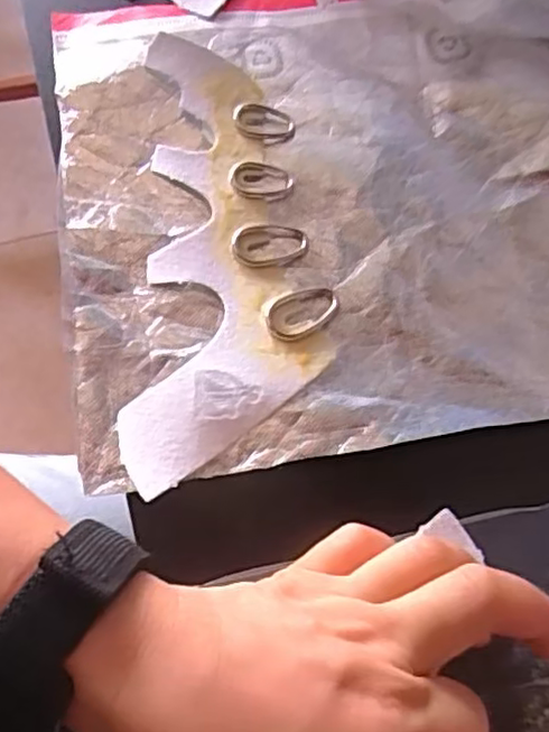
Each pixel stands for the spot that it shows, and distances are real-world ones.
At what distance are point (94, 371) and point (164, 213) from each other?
8.2 centimetres

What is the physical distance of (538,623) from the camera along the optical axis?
0.753 feet

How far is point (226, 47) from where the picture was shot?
13.66 inches

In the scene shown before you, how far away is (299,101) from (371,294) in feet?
0.362

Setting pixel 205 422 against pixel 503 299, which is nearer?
pixel 205 422

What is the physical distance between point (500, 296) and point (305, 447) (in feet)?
0.360

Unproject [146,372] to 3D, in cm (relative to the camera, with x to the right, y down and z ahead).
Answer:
(-5.2, 0.2, 28.6)

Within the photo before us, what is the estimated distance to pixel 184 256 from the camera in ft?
0.992

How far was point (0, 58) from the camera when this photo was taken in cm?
132.3

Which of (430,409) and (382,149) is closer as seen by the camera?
(430,409)

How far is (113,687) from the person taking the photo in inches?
7.28

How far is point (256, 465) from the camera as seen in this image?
0.272 meters

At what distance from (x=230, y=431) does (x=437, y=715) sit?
116 millimetres

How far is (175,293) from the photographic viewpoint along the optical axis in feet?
0.985

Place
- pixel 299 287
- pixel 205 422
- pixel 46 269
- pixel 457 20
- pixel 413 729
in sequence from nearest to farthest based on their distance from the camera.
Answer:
pixel 413 729 < pixel 205 422 < pixel 299 287 < pixel 457 20 < pixel 46 269

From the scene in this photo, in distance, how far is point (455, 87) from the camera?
1.147ft

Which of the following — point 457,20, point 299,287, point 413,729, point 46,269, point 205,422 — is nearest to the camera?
point 413,729

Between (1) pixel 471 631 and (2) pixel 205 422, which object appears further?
(2) pixel 205 422

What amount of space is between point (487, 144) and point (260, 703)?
0.867 ft

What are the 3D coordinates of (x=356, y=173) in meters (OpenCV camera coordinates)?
(0.038, -0.090, 0.324)

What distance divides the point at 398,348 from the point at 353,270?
0.040 m

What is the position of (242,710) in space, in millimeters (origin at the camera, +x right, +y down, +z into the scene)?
(-9, 87, 188)

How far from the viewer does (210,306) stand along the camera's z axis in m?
0.299
